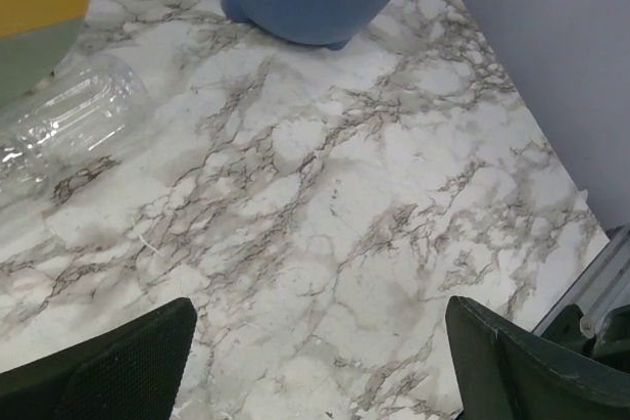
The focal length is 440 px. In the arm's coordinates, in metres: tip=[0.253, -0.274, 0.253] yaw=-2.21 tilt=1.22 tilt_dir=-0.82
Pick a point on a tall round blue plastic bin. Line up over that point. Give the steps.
Tall round blue plastic bin: pixel (320, 22)
Where the gripper would land: (195, 356)
Error right in the picture ≈ 0.080 m
Error up in the picture ≈ 0.321 m
Picture right, in the arm's axes = (cos(yaw), sin(yaw)) = (cos(-2.21), sin(-2.21)) = (-0.597, -0.803)
Picture up, in the arm's axes = (-sin(yaw), cos(yaw)) = (0.803, -0.597)
Move = error right · picture right + error up · picture up = 0.080 · (-0.597, -0.803) + 0.321 · (0.803, -0.597) = (0.210, -0.256) m
Goal = tip + move = (0.253, -0.274) + (0.210, -0.256) = (0.463, -0.530) m
Length of the move = √(0.210² + (-0.256)²) = 0.331 m
Lined up before moving (within 0.02 m)? 0.331 ≥ 0.02, so no
